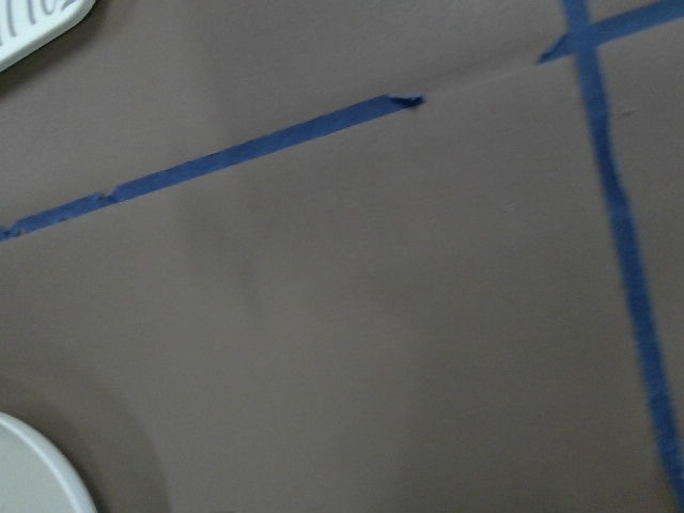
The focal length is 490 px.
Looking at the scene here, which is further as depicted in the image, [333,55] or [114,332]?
[114,332]

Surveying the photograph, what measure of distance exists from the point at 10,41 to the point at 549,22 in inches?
12.15

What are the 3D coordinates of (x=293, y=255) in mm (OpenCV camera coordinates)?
(-27, 1, 269)

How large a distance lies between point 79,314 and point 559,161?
0.290 meters

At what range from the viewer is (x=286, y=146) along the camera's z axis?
26.5 cm

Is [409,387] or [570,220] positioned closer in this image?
[570,220]

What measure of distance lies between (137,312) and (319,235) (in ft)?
0.410

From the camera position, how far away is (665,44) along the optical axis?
215 mm

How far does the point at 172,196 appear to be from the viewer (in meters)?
0.287

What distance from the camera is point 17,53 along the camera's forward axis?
11.83 inches

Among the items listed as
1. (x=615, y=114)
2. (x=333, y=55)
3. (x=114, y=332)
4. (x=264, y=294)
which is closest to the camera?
(x=615, y=114)

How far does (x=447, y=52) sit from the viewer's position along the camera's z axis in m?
0.240

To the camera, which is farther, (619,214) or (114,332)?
(114,332)

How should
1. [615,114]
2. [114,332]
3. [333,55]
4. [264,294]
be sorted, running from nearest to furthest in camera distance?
1. [615,114]
2. [333,55]
3. [264,294]
4. [114,332]

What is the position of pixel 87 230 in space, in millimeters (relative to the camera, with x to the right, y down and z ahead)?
(-158, -15, 305)

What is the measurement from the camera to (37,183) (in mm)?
312

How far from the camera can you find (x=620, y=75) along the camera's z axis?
0.221m

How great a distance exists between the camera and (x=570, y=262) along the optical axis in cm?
23.3

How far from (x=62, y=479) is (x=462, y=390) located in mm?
253

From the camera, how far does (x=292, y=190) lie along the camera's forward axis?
267 millimetres

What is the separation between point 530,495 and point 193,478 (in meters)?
0.191

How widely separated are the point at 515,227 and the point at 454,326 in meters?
0.057

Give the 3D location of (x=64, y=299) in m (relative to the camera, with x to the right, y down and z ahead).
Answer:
(-0.177, 0.028, 0.313)
